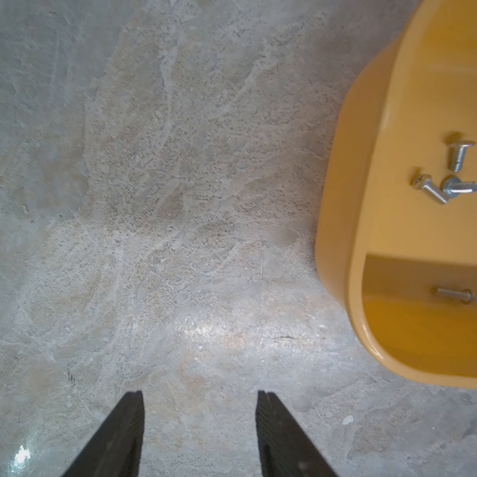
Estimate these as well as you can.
**Question:** Which direction, left or right, aligns the end effector with the screw located at (422,183)? Return JSON.
**Answer:** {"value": "right"}

**Question:** Where is the screw located at (422,183) vertically relative to where my hand is pointing, in the wrist camera image? Measure in cm. Return JSON. Positive means down.
**Answer:** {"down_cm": -5.0}

**Question:** Report the distance the screw located at (422,183) lies ahead of the fingertips along the gripper's heading. Measure in cm. Return JSON.
**Answer:** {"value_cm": 9.6}

